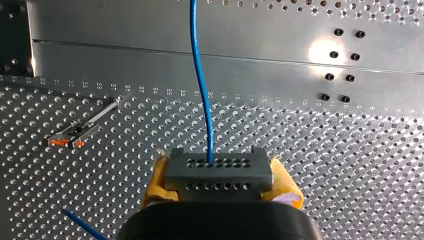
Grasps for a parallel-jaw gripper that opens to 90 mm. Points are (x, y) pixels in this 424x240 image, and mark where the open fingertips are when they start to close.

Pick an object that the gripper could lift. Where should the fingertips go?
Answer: [[45, 132], [101, 134]]

